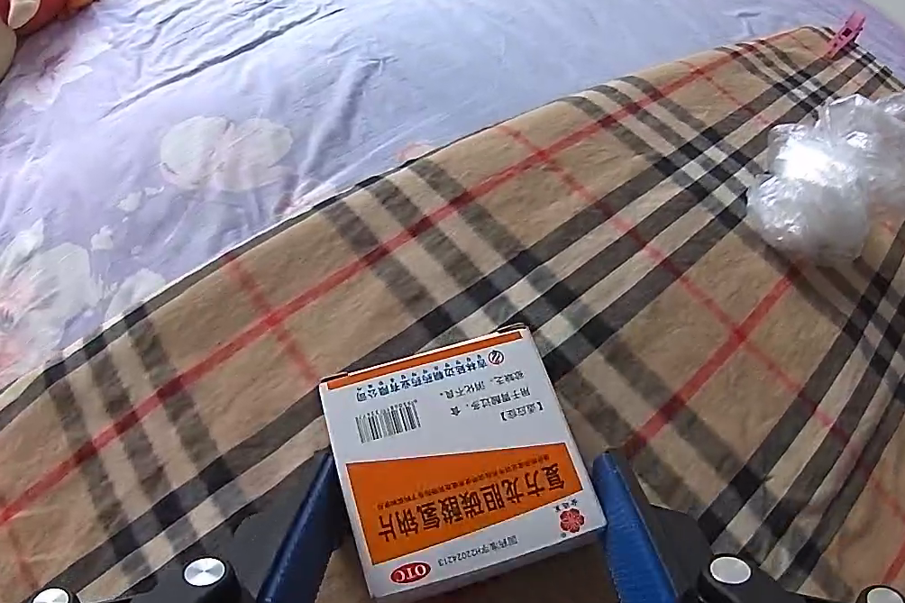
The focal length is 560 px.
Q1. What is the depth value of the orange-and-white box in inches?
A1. 4.4 inches.

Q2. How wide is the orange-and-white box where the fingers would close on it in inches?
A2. 1.9 inches.

